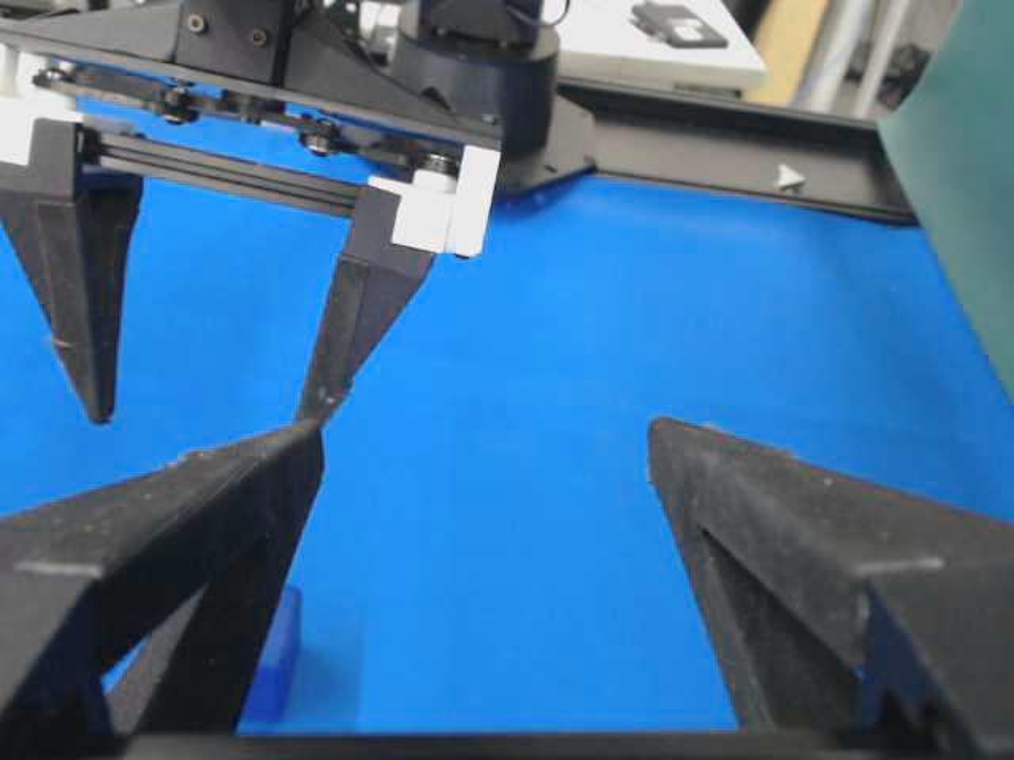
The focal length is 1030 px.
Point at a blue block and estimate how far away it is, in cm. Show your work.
Location: (270, 692)
Endpoints: (261, 720), (298, 589)
Apparent size = √((298 − 261)² + (720 − 589)²) = 136 px
Physical size ≈ 5.1 cm
Distance from the camera = focal length × physical size / apparent size = 1030 × 5.1 / 136 = 38.6 cm
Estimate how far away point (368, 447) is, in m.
0.52
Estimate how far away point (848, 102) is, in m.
2.58
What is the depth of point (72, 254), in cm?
28.0
